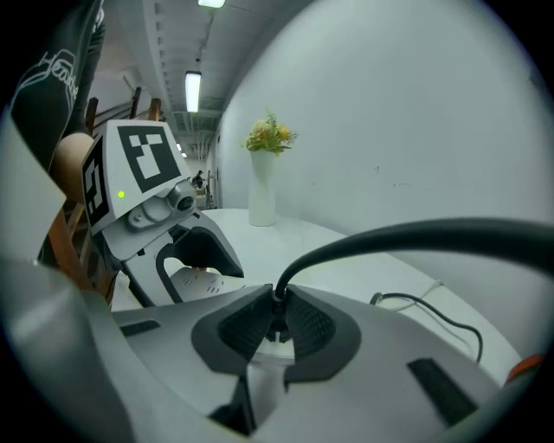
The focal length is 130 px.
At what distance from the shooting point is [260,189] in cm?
40.3

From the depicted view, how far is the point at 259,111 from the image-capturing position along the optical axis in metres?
0.868

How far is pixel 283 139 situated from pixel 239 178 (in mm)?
1174

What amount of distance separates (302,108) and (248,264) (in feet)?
2.255

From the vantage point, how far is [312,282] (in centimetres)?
20.5

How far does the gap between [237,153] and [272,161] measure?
1291 mm

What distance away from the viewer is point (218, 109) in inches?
88.28

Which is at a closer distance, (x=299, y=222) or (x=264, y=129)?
(x=264, y=129)

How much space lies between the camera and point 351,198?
38.9 cm

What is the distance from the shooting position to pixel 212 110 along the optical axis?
2205 mm

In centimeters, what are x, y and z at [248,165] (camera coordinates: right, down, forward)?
(-28.6, -52.2, 115.4)

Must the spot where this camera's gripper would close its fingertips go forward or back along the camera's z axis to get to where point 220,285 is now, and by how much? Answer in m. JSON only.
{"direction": "forward", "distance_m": 0.045}

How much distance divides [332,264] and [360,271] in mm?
58

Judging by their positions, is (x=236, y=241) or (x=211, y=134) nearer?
(x=236, y=241)

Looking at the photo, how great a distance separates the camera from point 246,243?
1.062 ft

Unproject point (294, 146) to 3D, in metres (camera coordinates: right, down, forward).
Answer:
(0.078, -0.363, 0.583)

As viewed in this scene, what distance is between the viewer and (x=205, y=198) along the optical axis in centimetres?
355.5

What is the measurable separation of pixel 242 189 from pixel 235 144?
0.687 meters

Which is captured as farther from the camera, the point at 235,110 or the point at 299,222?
the point at 235,110

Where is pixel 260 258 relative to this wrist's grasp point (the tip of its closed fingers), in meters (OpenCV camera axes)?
(-0.032, 0.024, 0.160)

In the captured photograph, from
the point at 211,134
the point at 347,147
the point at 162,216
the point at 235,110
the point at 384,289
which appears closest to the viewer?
the point at 162,216

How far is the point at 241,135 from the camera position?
4.050 feet

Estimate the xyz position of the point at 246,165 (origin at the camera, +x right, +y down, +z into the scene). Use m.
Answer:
(-0.312, -0.538, 1.189)

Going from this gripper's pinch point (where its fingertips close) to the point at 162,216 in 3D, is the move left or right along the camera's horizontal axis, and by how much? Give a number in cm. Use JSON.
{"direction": "left", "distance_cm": 8.7}

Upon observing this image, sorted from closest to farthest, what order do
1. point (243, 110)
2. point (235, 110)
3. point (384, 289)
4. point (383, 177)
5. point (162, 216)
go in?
point (162, 216) → point (384, 289) → point (383, 177) → point (243, 110) → point (235, 110)

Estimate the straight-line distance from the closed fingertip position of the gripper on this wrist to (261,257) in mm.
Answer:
166

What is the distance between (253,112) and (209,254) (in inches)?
51.38
